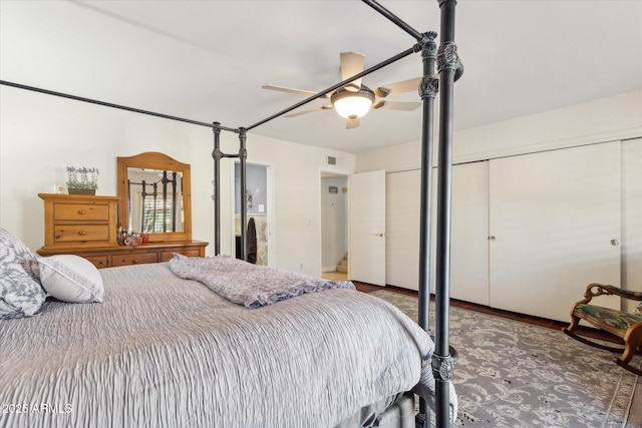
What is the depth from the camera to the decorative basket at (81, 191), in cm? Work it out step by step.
Edges: (67, 190), (96, 192)
Physical size across the line of sight ≈ 27.7 cm
Size in pixels = √((96 - 67)² + (192 - 190)²) = 29 px
Focal length ≈ 280 px
Distance = focal length · physical size / size in pixels = 280 · 27.7 / 29 = 267.4 cm
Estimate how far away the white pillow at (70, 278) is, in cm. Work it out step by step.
Edges: (39, 278), (102, 278)
Physical size across the line of sight ≈ 24.9 cm
Size in pixels = 102 - 39 = 63 px
Distance = focal length · physical size / size in pixels = 280 · 24.9 / 63 = 110.7 cm
